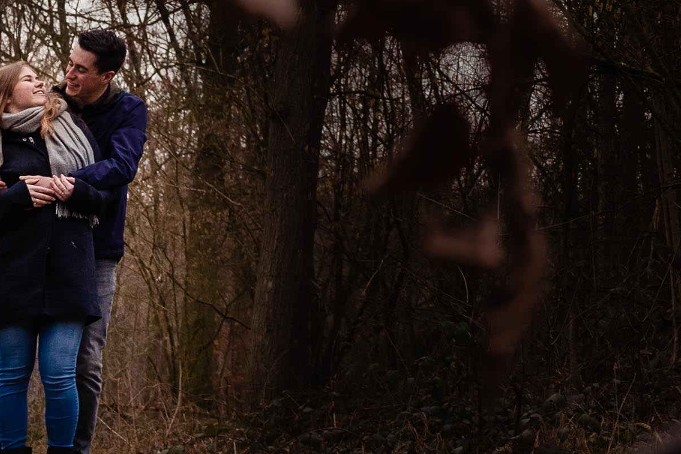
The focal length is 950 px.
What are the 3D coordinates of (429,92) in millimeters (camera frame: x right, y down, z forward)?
(125, -190, 1340)

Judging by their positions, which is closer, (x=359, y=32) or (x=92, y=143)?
(x=359, y=32)

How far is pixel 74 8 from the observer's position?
8.87 metres

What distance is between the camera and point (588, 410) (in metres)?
6.64

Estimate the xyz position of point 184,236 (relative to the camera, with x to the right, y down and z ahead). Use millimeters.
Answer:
(-1502, 87, 9066)

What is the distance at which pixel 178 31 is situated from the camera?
8374mm

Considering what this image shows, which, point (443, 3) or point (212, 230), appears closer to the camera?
point (443, 3)

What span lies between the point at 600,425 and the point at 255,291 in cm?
295

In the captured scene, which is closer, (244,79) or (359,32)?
(359,32)

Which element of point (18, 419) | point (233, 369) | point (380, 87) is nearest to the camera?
point (18, 419)

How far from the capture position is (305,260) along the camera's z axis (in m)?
7.60

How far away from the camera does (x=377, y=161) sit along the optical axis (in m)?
8.29

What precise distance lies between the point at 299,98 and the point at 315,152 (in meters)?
0.47

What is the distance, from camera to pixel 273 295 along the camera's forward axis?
7480 millimetres

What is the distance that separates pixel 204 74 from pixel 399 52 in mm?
8207

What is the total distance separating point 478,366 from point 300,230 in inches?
68.0

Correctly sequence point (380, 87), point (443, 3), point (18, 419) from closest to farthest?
point (443, 3)
point (18, 419)
point (380, 87)

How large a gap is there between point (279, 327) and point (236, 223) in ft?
5.61

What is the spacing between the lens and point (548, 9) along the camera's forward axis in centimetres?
88

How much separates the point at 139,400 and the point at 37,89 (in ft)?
13.1

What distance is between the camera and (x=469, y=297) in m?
7.79

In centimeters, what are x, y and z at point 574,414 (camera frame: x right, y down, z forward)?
(160, 128, 661)

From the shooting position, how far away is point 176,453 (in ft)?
21.5
